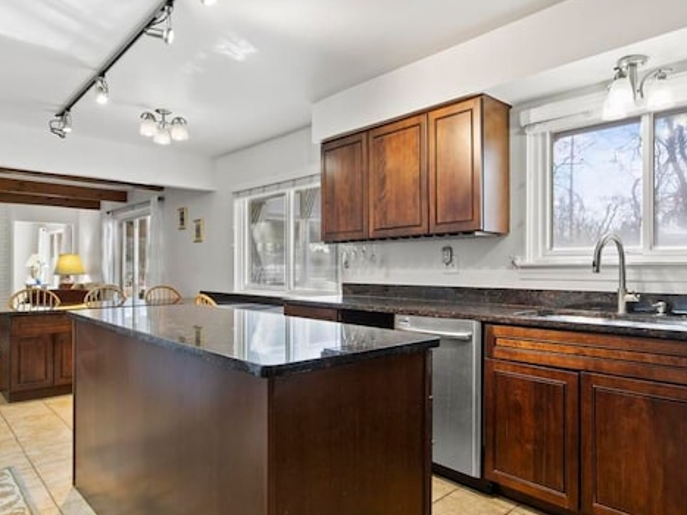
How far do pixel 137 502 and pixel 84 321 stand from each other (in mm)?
867

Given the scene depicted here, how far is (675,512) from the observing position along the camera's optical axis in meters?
1.81

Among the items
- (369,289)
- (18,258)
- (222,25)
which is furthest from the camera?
(18,258)

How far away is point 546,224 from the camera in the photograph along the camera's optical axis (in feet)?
9.37

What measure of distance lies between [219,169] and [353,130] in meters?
2.67

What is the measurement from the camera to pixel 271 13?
2498 mm

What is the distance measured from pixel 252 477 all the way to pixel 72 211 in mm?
10118

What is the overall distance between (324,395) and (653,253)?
1.96 metres

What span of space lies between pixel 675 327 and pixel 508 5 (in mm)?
1650

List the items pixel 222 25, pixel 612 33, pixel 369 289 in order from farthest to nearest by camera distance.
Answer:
pixel 369 289 → pixel 222 25 → pixel 612 33

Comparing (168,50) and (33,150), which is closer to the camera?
(168,50)

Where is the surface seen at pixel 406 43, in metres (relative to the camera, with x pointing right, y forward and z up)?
(0.36, 2.82, 1.22)

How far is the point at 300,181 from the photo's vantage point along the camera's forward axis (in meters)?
4.70

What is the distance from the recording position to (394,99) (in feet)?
10.5

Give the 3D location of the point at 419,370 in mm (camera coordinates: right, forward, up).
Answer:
(239, 1545, -349)

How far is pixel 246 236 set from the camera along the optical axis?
549 centimetres

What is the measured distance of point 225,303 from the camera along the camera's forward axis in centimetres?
547

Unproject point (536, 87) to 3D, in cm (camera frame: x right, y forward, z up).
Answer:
(104, 264, 92)

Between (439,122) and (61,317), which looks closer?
(439,122)

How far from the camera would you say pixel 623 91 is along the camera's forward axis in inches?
87.9

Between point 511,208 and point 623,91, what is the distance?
896 mm

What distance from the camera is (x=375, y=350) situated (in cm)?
136

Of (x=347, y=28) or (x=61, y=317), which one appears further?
(x=61, y=317)
